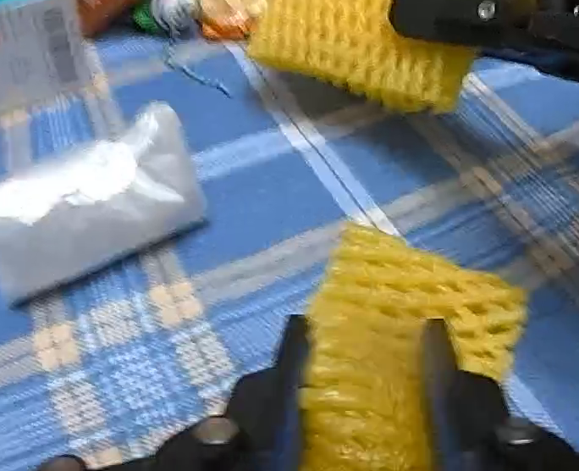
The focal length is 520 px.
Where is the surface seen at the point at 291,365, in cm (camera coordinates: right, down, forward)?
(0.0, 2.7, 10.7)

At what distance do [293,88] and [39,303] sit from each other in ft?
0.420

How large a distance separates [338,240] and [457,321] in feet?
0.156

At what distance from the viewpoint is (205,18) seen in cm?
22.6

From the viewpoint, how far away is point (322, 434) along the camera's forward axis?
0.359 ft

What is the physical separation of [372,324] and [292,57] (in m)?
0.099

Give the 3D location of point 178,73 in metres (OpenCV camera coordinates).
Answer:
(-0.049, -0.068, 0.212)

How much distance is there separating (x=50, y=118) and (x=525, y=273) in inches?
7.39

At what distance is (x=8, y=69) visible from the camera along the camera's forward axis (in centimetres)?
18.9

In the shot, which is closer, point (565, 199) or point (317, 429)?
point (317, 429)

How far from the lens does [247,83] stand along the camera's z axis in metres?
0.210

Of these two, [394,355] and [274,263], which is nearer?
[394,355]

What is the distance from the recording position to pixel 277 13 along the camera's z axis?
0.583ft

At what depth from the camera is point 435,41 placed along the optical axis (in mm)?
149

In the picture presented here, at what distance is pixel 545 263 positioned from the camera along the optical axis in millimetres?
156

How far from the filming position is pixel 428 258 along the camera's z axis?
0.465 ft
